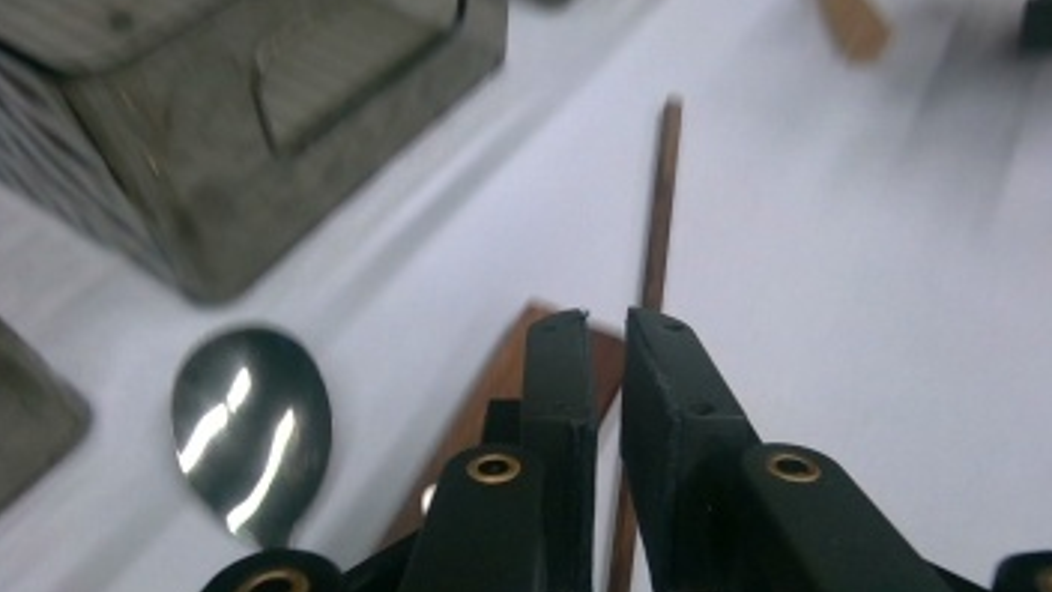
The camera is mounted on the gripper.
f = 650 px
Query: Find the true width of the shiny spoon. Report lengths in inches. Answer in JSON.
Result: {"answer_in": 1.3}
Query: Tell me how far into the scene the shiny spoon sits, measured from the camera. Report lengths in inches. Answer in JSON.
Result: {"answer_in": 5.9}
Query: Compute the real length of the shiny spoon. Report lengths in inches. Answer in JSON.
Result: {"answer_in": 1.9}
